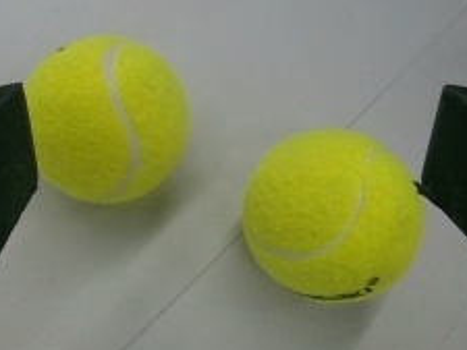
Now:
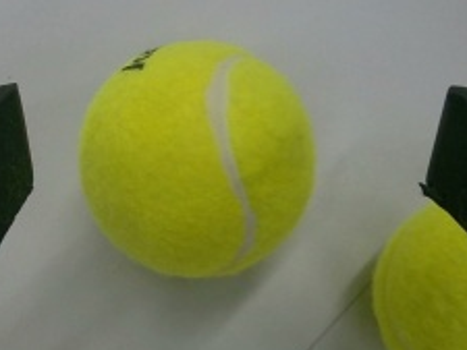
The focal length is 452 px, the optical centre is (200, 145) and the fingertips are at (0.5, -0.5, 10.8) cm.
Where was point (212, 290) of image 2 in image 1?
[124, 224]
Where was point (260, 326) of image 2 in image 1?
[164, 254]
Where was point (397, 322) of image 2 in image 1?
[250, 222]
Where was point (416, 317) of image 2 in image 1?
[258, 211]
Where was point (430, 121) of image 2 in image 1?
[297, 112]
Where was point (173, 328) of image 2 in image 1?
[94, 252]
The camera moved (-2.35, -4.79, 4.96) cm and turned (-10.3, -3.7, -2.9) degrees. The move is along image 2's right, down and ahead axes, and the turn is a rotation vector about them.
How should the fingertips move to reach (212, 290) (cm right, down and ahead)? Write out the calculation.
Same point in image 1: (124, 224)
Lens distortion: small
Corrected for the turn = (124, 224) rotated by (10.3, 3.7, 2.9) degrees = (153, 139)
Shift in y = 139 - 290 = -151 px
Pixels from centre = 139 - 145 = -6 px
Depth = (focal length · move down - pixels from centre · move ahead) / shift = (452 · (-4.79) - (-6) · 4.96) / (-151) = (-2165.08 - (-29.76)) / (-151) = -2135.32 / (-151) = 14.1 cm
Right of the camera = (x - centre x) · depth / focal length = (212 - 200) · 14.1 / 452 = 0.4 cm
Down from the camera = (y - centre y) · depth / focal length = (290 - 145) · 14.1 / 452 = 4.5 cm
Offset = (right, down, depth) - fingertips = (0.4, 4.5, 14.1) - (0.5, -0.5, 10.8) = (-0.1, 5.0, 3.3) cm
Would closing now pinch that exact spot? no
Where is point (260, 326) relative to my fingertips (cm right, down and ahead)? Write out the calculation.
Same point in image 1: (164, 254)
Lens distortion: small
Corrected for the turn = (164, 254) rotated by (10.3, 3.7, 2.9) degrees = (191, 169)
Shift in y = 169 - 326 = -157 px
Pixels from centre = 169 - 145 = 24 px
Depth = (focal length · move down - pixels from centre · move ahead) / shift = (452 · (-4.79) - 24 · 4.96) / (-157) = (-2165.08 - 119.04) / (-157) = -2284.12 / (-157) = 14.5 cm
Right of the camera = (x - centre x) · depth / focal length = (260 - 200) · 14.5 / 452 = 1.9 cm
Down from the camera = (y - centre y) · depth / focal length = (326 - 145) · 14.5 / 452 = 5.8 cm
Offset = (right, down, depth) - fingertips = (1.9, 5.8, 14.5) - (0.5, -0.5, 10.8) = (1.4, 6.3, 3.7) cm
Would closing now pinch that exact spot? no
